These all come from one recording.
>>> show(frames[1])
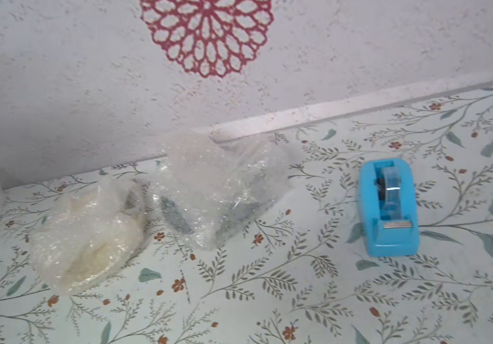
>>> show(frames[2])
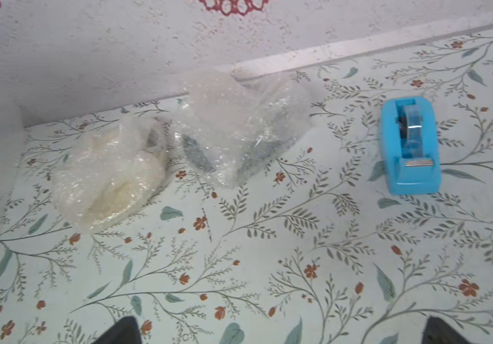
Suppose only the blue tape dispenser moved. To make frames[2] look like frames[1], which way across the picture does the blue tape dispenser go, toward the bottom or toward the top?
Toward the bottom

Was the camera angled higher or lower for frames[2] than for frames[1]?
Lower

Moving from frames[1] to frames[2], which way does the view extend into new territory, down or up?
Down

